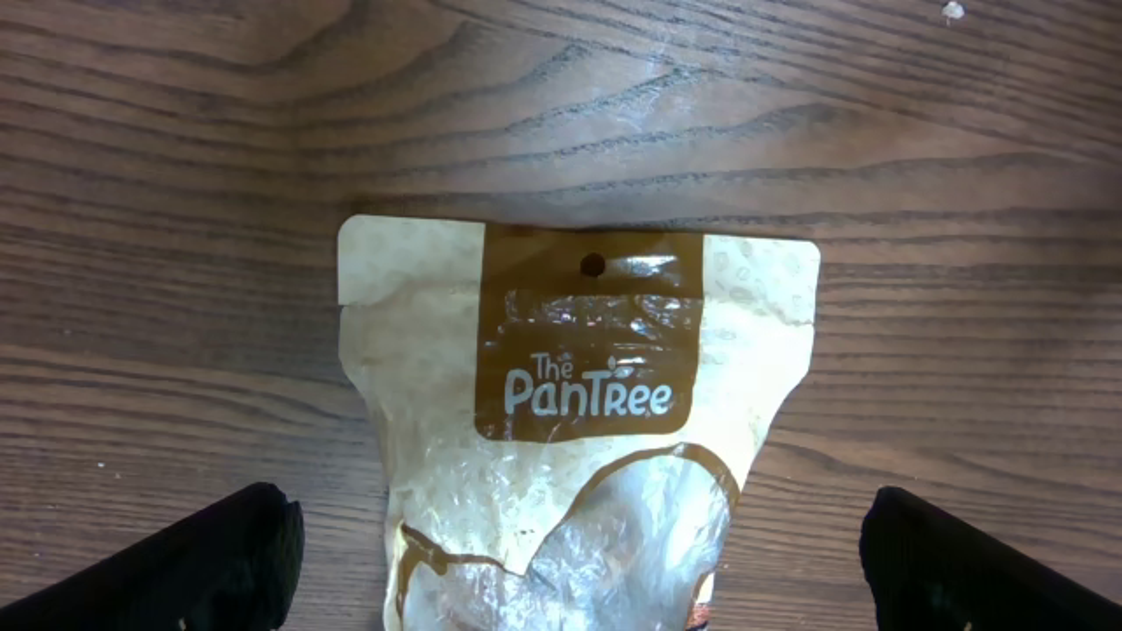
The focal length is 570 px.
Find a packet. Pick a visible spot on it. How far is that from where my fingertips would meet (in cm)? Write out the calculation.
Where the fingertips would meet: at (558, 517), depth ≈ 9.5 cm
Packet: at (574, 361), depth ≈ 17.3 cm
Forward = object depth − fingertip depth = 17.3 − 9.5 = 7.8 cm
Right of the fingertips ≈ 0.4 cm
Down from the fingertips ≈ -2.0 cm
Total distance = √(forward² + right² + down²) = √(7.8² + 0.4² + (-2.0)²) = 8.1 cm
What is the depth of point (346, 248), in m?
0.172
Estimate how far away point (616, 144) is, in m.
0.181
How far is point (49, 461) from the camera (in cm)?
19.6
